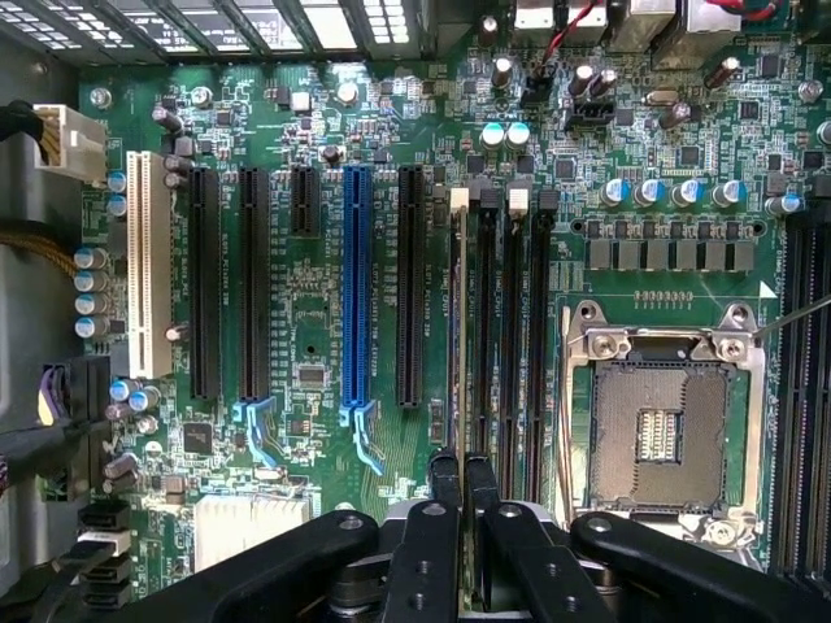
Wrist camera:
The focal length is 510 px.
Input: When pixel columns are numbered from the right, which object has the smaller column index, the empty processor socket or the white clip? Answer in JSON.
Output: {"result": "the empty processor socket"}
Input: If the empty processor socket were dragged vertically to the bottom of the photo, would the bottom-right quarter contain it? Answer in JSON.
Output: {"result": "yes"}
